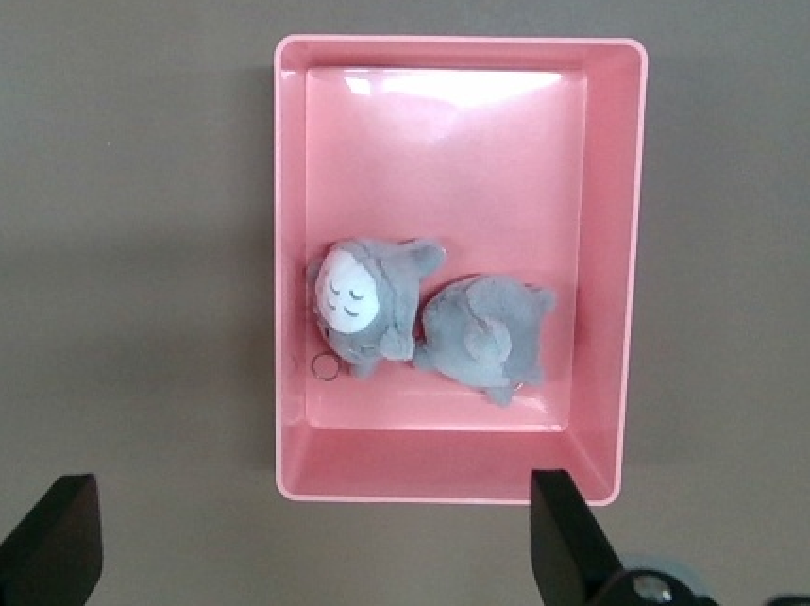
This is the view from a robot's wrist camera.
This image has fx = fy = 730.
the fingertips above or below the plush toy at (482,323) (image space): below
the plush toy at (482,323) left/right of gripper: right
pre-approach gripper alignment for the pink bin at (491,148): 11.6 centimeters to the right / 6.6 centimeters up
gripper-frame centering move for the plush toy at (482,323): 9.8 centimeters to the right / 5.6 centimeters down
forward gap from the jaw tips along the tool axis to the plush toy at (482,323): 34.8 centimeters
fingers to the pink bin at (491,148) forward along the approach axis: 42.2 centimeters
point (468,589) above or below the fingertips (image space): below
